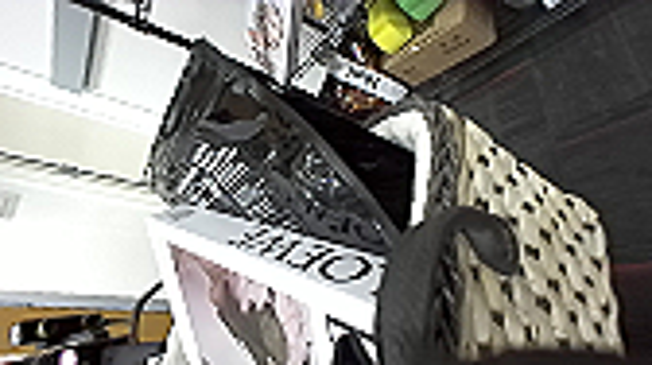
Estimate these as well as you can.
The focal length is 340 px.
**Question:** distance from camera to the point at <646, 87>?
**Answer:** About 36.8 in from the camera.

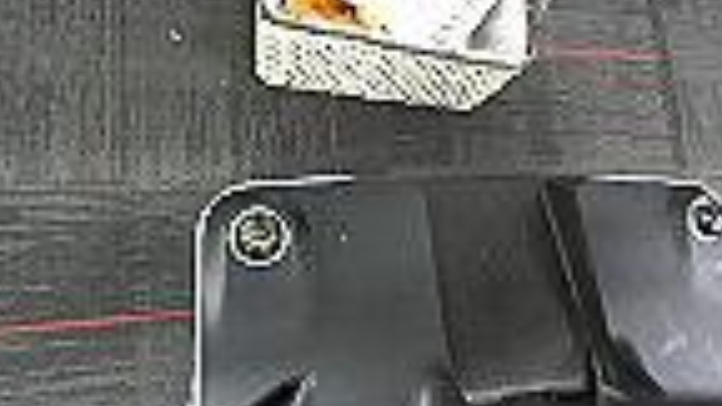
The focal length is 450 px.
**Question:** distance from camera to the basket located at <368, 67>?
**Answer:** About 26.2 in from the camera.

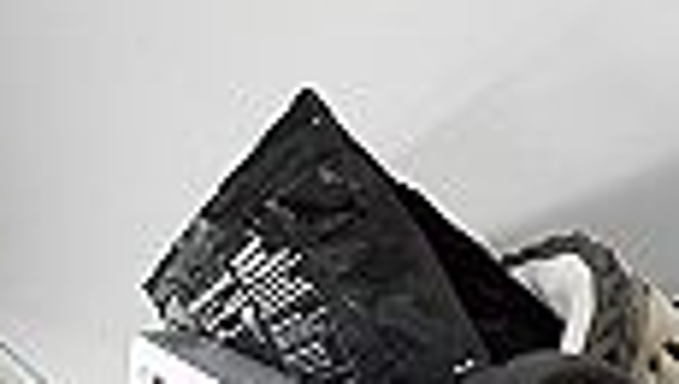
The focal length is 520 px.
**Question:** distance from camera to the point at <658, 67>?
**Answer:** About 13.3 in from the camera.

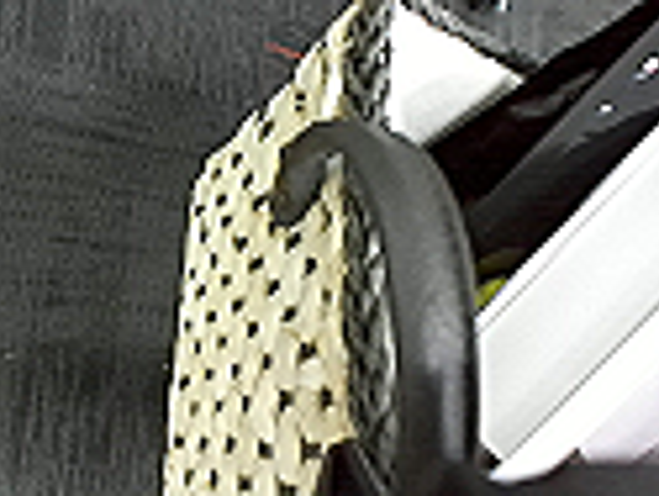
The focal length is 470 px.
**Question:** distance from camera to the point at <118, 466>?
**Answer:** About 19.8 in from the camera.

